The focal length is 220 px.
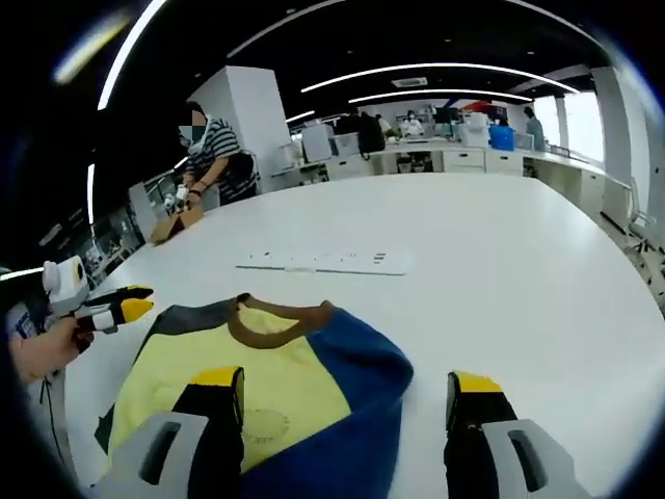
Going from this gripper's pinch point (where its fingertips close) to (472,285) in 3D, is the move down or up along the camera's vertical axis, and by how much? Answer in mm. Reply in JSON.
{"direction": "up", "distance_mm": 38}

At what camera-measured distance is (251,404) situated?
0.438 ft

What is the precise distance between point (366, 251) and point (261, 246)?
0.220m

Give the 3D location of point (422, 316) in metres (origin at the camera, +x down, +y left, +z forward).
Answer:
(0.044, -0.075, 0.191)

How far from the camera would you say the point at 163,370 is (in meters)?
0.162

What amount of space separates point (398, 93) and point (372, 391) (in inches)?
239.99

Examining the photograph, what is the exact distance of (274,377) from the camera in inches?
6.30

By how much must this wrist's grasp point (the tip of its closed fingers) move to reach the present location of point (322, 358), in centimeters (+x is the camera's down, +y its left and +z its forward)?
(1.8, 2.7, 4.2)

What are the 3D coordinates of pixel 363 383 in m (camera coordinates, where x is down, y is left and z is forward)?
(0.082, -0.016, 0.143)

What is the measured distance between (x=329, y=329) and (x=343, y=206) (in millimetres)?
376

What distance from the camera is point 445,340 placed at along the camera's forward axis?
162mm

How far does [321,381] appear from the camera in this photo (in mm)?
150

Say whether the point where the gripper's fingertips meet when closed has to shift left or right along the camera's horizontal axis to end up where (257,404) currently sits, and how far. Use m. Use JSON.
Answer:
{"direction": "left", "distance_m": 0.074}

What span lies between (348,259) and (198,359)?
0.750 ft

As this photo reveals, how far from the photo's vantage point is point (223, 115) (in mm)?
2006

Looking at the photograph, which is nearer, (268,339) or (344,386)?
(344,386)

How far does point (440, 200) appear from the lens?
431 millimetres

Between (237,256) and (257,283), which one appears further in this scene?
(237,256)

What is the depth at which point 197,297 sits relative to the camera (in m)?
0.310

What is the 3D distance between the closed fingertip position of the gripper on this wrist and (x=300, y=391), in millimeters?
57

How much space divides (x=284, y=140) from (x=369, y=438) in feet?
11.090

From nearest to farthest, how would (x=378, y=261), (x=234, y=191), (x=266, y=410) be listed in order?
(x=266, y=410) < (x=378, y=261) < (x=234, y=191)

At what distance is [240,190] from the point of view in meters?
1.291

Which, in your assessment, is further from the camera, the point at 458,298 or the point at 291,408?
the point at 458,298

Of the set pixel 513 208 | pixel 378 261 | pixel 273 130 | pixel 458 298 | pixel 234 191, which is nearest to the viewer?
pixel 458 298

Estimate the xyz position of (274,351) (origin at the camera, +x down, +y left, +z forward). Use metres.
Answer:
(0.076, 0.061, 0.187)

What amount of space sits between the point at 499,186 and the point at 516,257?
377mm
